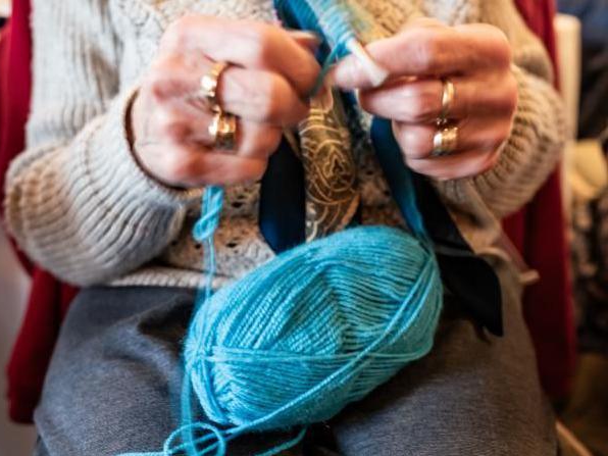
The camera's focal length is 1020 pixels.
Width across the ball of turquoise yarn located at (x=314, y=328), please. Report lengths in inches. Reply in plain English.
Something like 3.2 in.

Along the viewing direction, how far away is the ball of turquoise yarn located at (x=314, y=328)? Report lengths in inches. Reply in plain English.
It's about 20.1 in away.

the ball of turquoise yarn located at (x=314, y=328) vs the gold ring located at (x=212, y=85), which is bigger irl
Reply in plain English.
In real life, the ball of turquoise yarn.

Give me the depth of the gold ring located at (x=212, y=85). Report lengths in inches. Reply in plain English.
18.8 in.

